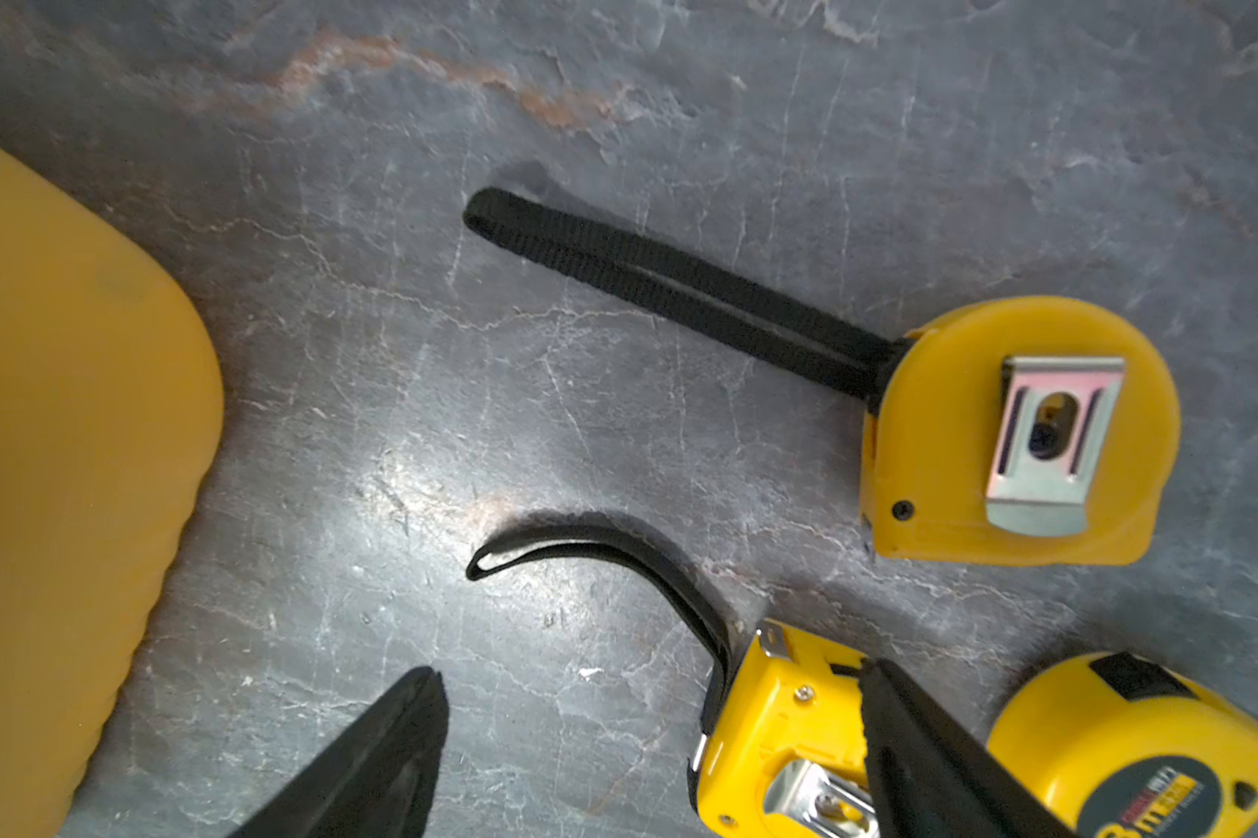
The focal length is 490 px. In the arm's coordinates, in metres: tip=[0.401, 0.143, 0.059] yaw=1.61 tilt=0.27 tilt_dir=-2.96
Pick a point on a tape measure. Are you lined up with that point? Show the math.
Tape measure: pixel (1021, 423)
Where the gripper would land: (658, 586)
Error right in the picture ≈ 0.073 m
Error up in the picture ≈ 0.050 m
Picture right, in the arm's axes = (cos(yaw), sin(yaw)) = (cos(1.61), sin(1.61)) = (-0.039, 0.999)
Picture up, in the arm's axes = (-sin(yaw), cos(yaw)) = (-0.999, -0.039)
Move = error right × picture right + error up × picture up = 0.073 × (-0.039, 0.999) + 0.050 × (-0.999, -0.039) = (-0.053, 0.071) m
Target = tip + move = (0.401, 0.143) + (-0.053, 0.071) = (0.348, 0.214) m
Distance to move = √((-0.053)² + 0.071²) = 0.089 m
Lined up (within 0.02 m)? 0.089 ≥ 0.02, so no
